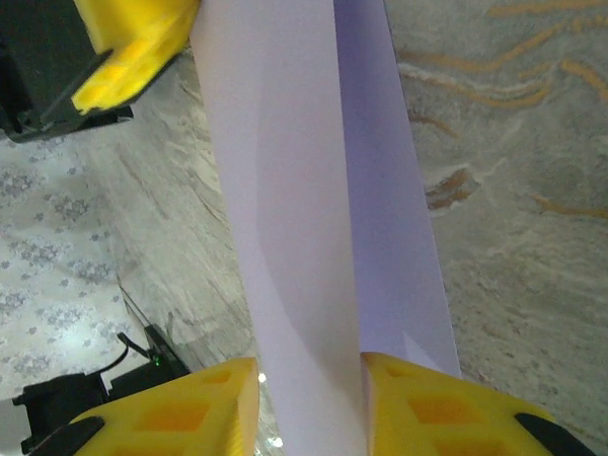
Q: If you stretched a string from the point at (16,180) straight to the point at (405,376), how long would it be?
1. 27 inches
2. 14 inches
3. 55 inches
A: 1.
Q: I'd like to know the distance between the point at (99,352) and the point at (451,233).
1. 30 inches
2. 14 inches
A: 1.
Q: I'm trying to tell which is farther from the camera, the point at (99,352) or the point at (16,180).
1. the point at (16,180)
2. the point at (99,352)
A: 2.
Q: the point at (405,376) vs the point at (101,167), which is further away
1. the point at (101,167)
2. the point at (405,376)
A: 1.
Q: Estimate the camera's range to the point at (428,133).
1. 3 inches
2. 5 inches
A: 1.
